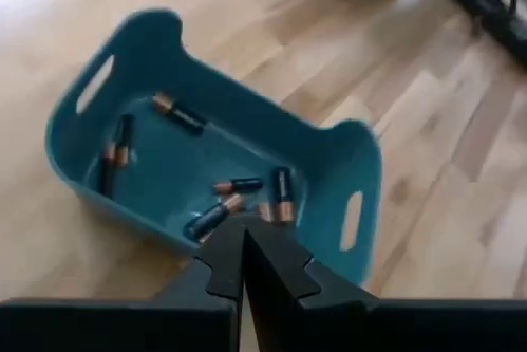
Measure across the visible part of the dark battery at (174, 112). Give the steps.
True span: about 5.0 cm
Edges: (152, 99), (203, 130)
Span in pixels = sqrt((203 - 152)^2 + (130 - 99)^2) = 60 px
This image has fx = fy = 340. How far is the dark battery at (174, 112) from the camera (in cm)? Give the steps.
Depth = focal length * true span / span in pixels = 340 * 5.0 / 60 = 28.3 cm
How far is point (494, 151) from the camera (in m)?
0.450
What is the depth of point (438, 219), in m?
0.369
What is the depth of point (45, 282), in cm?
22.1
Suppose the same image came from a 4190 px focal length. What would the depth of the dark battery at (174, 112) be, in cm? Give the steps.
Depth = focal length * true span / span in pixels = 4190 * 5.0 / 60 = 349.2 cm
